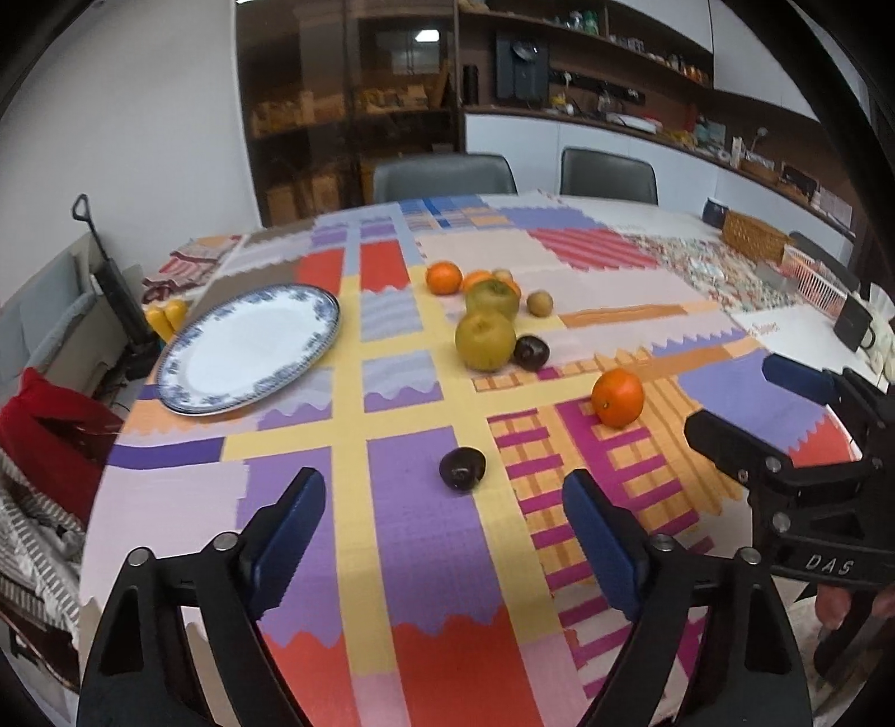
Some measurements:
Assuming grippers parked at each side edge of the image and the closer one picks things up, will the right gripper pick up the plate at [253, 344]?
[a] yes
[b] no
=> b
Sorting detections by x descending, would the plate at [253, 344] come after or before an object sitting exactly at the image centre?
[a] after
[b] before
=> a
